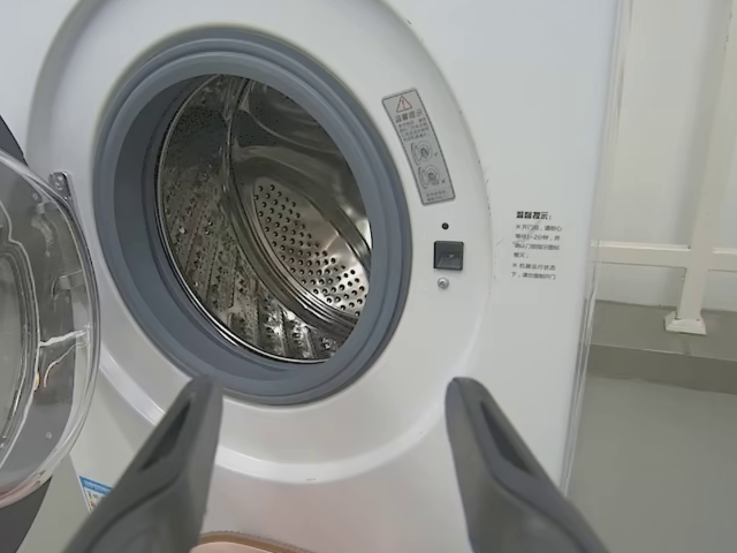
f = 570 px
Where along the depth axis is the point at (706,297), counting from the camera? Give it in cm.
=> 132.2
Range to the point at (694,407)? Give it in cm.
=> 109.7
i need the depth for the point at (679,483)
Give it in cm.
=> 88.8
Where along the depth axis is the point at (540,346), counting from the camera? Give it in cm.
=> 41.3
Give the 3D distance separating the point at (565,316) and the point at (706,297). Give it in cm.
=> 110.6
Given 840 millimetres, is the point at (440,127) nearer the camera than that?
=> yes
